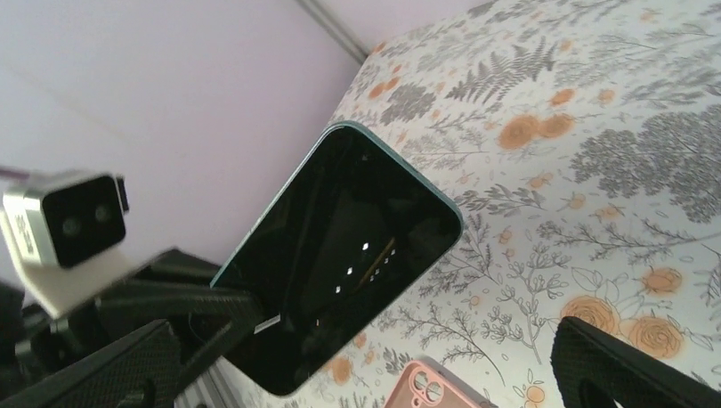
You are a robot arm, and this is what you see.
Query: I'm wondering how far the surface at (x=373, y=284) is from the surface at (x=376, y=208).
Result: approximately 37 mm
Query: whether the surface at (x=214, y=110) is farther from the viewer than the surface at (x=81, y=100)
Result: yep
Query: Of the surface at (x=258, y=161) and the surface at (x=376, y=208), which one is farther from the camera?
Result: the surface at (x=258, y=161)
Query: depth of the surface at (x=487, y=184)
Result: approximately 415 mm
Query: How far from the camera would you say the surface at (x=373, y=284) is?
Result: approximately 174 mm
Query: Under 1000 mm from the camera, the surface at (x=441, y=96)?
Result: yep
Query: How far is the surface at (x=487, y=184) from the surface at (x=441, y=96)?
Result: approximately 206 mm
